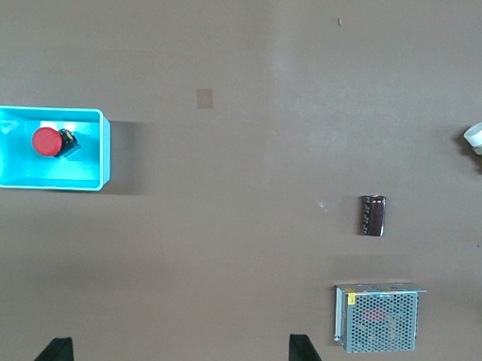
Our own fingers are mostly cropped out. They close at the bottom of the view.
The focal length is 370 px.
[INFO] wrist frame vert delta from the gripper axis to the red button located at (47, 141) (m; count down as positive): -0.119
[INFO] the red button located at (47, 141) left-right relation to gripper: left
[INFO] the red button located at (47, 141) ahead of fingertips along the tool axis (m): 0.323
